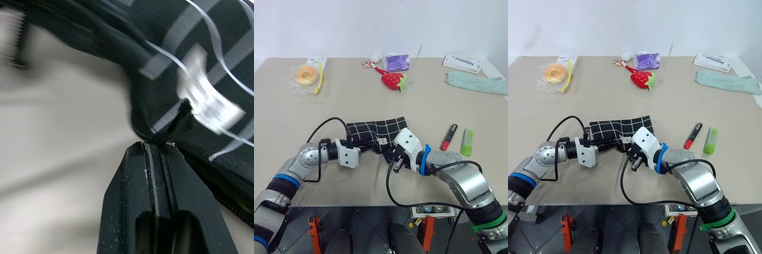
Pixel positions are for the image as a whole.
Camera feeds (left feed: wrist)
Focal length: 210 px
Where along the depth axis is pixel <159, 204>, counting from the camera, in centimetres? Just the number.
5.9
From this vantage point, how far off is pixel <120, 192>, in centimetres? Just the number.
6.4
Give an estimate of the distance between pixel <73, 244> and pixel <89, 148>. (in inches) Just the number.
1.9
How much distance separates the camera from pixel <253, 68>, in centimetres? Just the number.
12.9
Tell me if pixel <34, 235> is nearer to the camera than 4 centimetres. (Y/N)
N
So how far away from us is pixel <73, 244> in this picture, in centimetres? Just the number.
9.7
